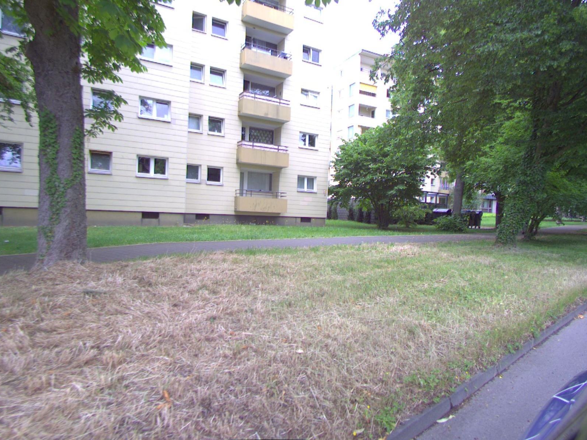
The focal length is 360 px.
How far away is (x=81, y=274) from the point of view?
4.84m

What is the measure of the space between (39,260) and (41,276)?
43 centimetres

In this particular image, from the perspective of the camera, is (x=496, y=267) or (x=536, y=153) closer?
(x=496, y=267)

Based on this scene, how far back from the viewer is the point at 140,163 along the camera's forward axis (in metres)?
19.8

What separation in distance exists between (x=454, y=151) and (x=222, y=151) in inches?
461

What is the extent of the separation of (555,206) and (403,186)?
6844 millimetres

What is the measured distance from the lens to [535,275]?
726cm

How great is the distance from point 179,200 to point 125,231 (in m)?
4.43

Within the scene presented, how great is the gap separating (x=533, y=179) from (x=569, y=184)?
15.3 feet

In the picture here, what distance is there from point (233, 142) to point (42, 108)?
15.8m

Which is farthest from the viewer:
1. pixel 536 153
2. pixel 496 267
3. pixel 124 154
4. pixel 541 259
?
pixel 124 154

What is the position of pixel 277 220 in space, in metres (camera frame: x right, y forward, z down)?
(-1.00, 22.06, 0.00)

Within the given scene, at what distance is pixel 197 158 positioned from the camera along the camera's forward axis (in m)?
19.3

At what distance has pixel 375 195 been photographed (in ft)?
79.0

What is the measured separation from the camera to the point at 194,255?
7.77 meters

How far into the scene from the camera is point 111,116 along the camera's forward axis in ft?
17.4

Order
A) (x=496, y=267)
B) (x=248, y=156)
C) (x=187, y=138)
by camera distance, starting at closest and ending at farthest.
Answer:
(x=496, y=267) → (x=187, y=138) → (x=248, y=156)

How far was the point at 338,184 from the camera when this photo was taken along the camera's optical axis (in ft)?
79.1

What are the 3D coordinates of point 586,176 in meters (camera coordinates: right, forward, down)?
(12.23, 15.97, -1.75)

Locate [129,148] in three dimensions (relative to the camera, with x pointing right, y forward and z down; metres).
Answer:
(-7.53, 16.26, -3.17)

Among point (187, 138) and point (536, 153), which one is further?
point (187, 138)

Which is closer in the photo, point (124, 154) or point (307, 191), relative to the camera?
point (124, 154)

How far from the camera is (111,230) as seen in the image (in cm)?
1376
